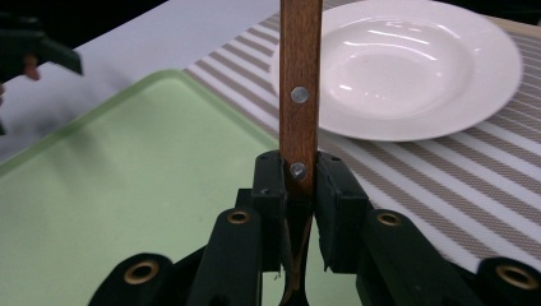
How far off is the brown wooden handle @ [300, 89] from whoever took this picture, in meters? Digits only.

0.084

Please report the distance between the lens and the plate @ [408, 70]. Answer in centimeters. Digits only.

27.9

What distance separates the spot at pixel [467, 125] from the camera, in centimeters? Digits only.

19.5

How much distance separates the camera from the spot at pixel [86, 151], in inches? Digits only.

11.7

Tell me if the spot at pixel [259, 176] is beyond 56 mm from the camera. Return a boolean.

true

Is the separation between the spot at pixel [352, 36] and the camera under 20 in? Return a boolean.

true

